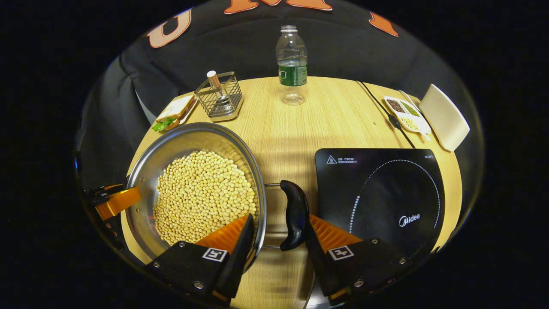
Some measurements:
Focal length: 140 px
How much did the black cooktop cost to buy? Can't tell from the photo
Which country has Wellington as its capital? New Zealand
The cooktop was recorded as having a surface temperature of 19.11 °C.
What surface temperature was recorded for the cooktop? 19.11 °C
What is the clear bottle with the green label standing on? Table
Is the gap between the camera and the wooden table at [330, 116] smaller than 470 millimetres? (yes/no) yes
From the camera, how far is the surface at [355, 208]? The surface at [355, 208] sits about 128 millimetres away.
Camera-wise, the surface at [379, 125] or the surface at [354, 165], which is closer? The surface at [354, 165], by the look of it.
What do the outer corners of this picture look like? Completely black
How much more distant from the viewpoint is the surface at [202, 198] than the surface at [351, 214]? It's 54 millimetres deeper.
